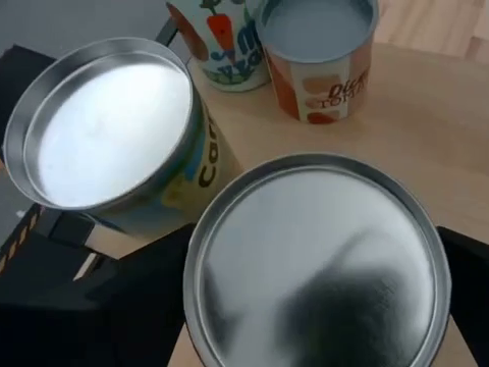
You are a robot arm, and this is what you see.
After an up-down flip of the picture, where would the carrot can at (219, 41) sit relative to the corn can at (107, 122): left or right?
right
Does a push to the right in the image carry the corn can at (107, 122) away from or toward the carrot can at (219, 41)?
toward
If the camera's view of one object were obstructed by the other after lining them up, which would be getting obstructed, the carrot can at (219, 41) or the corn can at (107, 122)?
the carrot can
